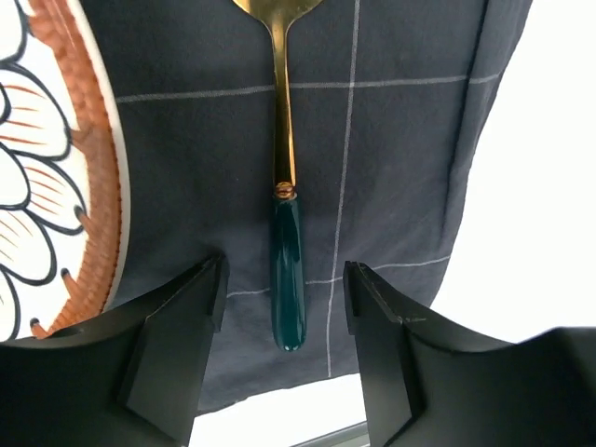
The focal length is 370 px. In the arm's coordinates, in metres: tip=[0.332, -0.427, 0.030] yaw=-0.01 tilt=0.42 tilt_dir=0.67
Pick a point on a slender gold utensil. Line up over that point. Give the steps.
Slender gold utensil: pixel (276, 14)
Going straight down, the gripper lands at: (283, 267)
Offset right in the picture ≈ 0.000 m
Offset up in the picture ≈ 0.090 m
Picture right, in the arm's axes = (cos(yaw), sin(yaw)) = (cos(-0.01), sin(-0.01)) = (1.000, -0.010)
Picture up, in the arm's axes = (-sin(yaw), cos(yaw)) = (0.010, 1.000)
Move = offset right × picture right + offset up × picture up = 0.000 × (1.000, -0.010) + 0.090 × (0.010, 1.000) = (0.001, 0.090) m
New position = tip + move = (0.332, -0.427) + (0.001, 0.090) = (0.333, -0.337) m
Distance to move = √(0.001² + 0.090²) = 0.090 m
Lined up before moving (within 0.02 m)? 0.090 ≥ 0.02, so no
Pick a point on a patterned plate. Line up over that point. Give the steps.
Patterned plate: pixel (65, 209)
Going straight down, the gripper lands at: (283, 267)
Offset right in the picture ≈ -0.061 m
Offset up in the picture ≈ 0.049 m
Picture right, in the arm's axes = (cos(yaw), sin(yaw)) = (cos(-0.01), sin(-0.01)) = (1.000, -0.010)
Picture up, in the arm's axes = (-sin(yaw), cos(yaw)) = (0.010, 1.000)
Move = offset right × picture right + offset up × picture up = -0.061 × (1.000, -0.010) + 0.049 × (0.010, 1.000) = (-0.061, 0.050) m
New position = tip + move = (0.332, -0.427) + (-0.061, 0.050) = (0.271, -0.377) m
Distance to move = √((-0.061)² + 0.050²) = 0.079 m
Lined up before moving (within 0.02 m)? 0.079 ≥ 0.02, so no
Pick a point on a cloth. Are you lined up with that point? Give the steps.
Cloth: pixel (396, 78)
Going straight down, the gripper lands at: (283, 267)
Offset right in the picture ≈ 0.040 m
Offset up in the picture ≈ 0.070 m
Picture right, in the arm's axes = (cos(yaw), sin(yaw)) = (cos(-0.01), sin(-0.01)) = (1.000, -0.010)
Picture up, in the arm's axes = (-sin(yaw), cos(yaw)) = (0.010, 1.000)
Move = offset right × picture right + offset up × picture up = 0.040 × (1.000, -0.010) + 0.070 × (0.010, 1.000) = (0.041, 0.070) m
New position = tip + move = (0.332, -0.427) + (0.041, 0.070) = (0.373, -0.357) m
Distance to move = √(0.041² + 0.070²) = 0.081 m
Lined up (within 0.02 m)? 0.081 ≥ 0.02, so no
